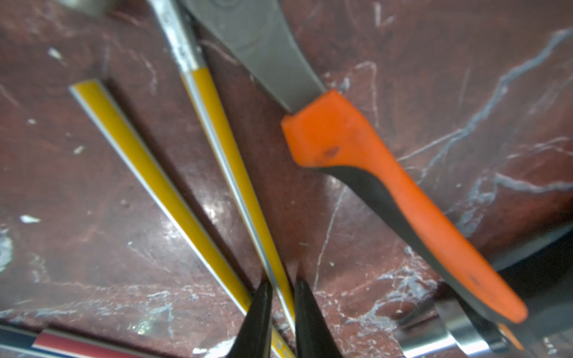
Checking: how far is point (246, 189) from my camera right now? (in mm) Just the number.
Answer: 70
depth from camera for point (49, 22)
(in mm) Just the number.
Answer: 50
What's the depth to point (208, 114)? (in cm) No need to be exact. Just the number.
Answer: 6
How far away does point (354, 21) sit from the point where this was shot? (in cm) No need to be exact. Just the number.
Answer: 5
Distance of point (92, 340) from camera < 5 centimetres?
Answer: No
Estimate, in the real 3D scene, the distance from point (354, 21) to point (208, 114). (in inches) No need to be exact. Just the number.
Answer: 2
